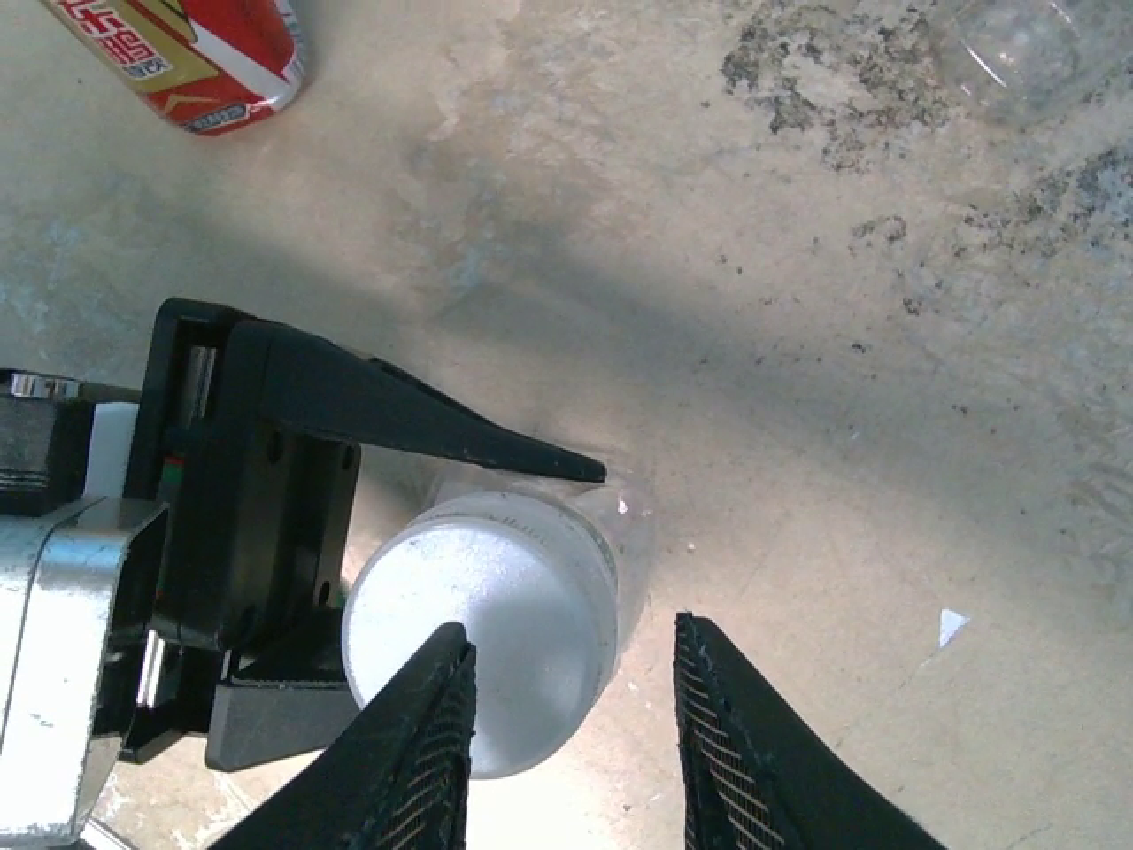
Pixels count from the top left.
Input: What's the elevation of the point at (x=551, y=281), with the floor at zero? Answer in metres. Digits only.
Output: 0.000
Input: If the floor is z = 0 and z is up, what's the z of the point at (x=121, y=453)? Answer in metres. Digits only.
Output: 0.127
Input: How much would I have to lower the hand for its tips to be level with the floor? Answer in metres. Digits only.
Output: 0.168
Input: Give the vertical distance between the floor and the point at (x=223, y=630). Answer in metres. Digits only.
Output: 0.122
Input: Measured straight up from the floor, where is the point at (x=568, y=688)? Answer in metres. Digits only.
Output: 0.167
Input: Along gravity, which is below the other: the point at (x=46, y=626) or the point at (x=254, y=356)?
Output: point at (x=254, y=356)
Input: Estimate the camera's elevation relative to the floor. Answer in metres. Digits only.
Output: 0.267
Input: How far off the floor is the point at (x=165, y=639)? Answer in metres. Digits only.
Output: 0.123
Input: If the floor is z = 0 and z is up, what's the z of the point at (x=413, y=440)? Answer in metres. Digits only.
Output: 0.115
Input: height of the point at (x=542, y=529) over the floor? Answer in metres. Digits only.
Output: 0.162
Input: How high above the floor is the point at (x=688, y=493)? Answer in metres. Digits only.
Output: 0.000
